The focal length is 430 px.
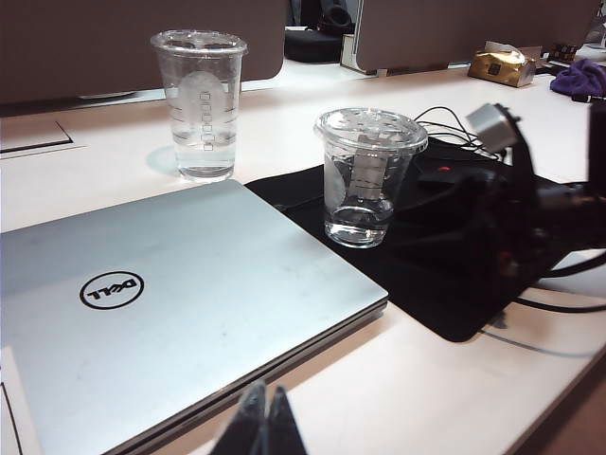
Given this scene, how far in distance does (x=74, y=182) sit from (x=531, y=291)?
46.3 centimetres

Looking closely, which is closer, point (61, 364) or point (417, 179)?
point (61, 364)

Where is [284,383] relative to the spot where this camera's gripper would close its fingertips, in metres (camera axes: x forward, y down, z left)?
(0.174, 0.059, 0.007)

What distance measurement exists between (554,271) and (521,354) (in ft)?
0.420

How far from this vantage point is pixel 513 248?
0.336 meters

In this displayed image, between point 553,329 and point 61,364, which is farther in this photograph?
point 553,329

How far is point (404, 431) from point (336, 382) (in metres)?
0.049

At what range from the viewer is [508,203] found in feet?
1.108

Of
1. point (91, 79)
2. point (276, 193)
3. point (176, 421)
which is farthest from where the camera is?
point (91, 79)

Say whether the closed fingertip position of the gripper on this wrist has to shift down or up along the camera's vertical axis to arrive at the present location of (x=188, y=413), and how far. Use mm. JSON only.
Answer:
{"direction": "down", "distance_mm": 60}

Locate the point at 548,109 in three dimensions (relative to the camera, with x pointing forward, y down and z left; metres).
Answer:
(0.911, -0.251, -0.501)

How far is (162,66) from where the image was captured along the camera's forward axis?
43.0cm

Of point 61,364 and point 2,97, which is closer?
point 61,364

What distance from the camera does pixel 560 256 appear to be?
0.421 m

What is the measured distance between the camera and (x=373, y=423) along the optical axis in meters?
0.250

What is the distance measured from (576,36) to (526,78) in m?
0.548

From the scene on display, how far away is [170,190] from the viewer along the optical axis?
466 mm

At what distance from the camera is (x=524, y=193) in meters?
0.329

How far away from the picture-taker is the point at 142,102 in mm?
712

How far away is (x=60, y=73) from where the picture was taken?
0.622m

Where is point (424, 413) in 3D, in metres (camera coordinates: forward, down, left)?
(0.259, 0.111, -0.068)

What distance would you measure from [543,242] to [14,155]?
56.0 centimetres

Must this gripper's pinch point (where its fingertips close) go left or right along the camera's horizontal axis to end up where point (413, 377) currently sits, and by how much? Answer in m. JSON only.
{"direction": "right", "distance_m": 0.076}

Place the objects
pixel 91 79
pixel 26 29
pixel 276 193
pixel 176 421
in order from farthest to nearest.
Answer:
1. pixel 91 79
2. pixel 26 29
3. pixel 276 193
4. pixel 176 421

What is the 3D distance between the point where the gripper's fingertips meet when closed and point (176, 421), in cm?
15.7

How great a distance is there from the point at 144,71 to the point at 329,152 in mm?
481

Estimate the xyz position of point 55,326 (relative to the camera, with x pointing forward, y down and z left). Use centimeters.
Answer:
(26.6, 6.0, 15.7)
